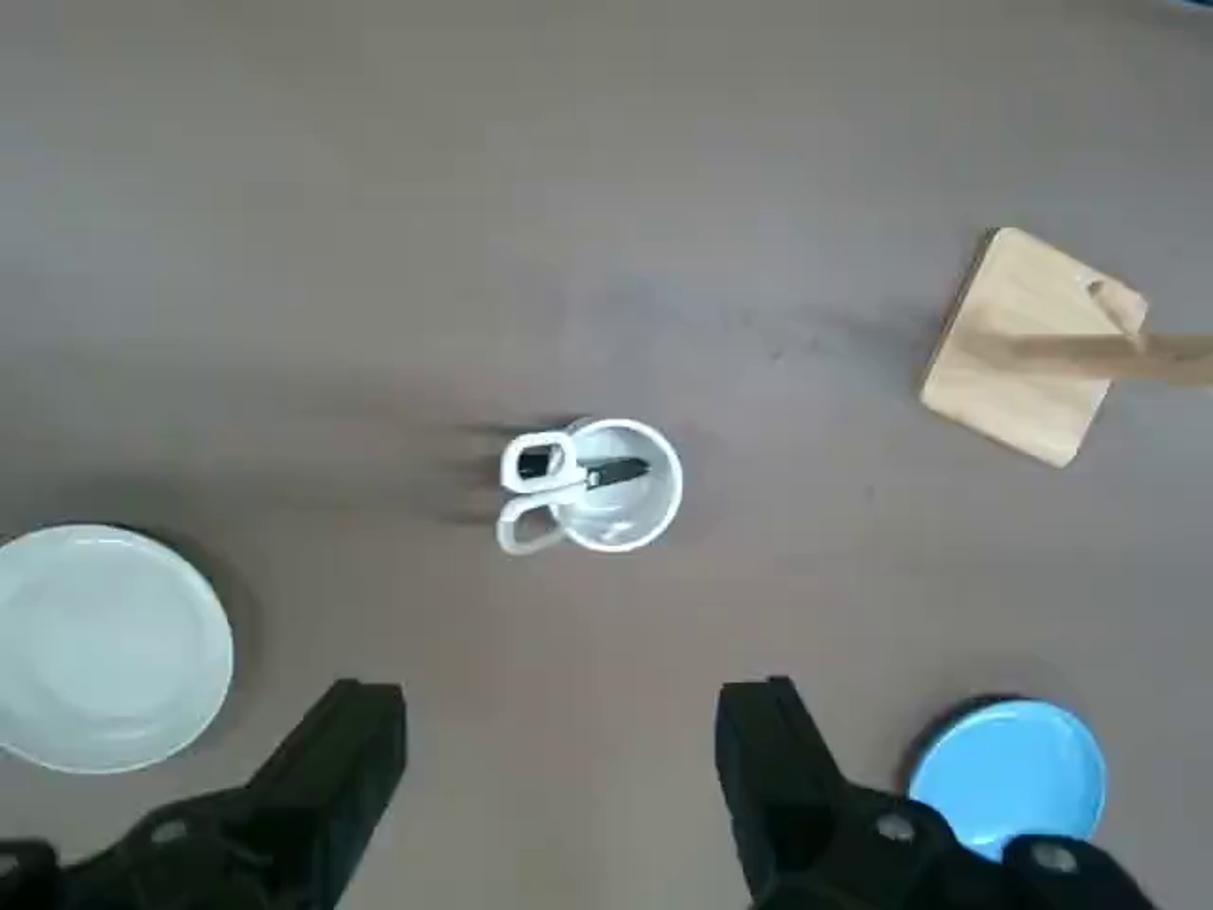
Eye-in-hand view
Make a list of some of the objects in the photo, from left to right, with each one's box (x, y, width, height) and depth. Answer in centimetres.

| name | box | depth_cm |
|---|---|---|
| white plate | [0, 525, 233, 249] | 56.6 |
| white mug | [497, 419, 185, 136] | 55.8 |
| blue plate | [908, 700, 199, 161] | 68.2 |
| wooden cutting board | [921, 228, 228, 238] | 60.7 |

